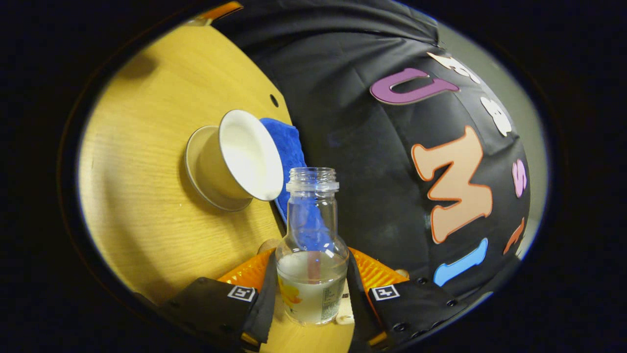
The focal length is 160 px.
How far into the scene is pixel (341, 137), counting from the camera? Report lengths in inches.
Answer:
20.1 inches
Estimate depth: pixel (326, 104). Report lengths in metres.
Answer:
0.530 metres
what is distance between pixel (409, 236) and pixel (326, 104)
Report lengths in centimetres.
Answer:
60.9 centimetres
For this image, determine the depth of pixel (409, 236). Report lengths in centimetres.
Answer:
39.8 centimetres
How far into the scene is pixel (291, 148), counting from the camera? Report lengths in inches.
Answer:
14.5 inches
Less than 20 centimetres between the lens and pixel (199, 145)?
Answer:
yes
